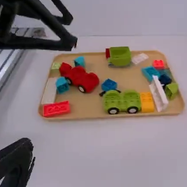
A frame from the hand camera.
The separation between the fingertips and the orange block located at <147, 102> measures 35.8 centimeters.
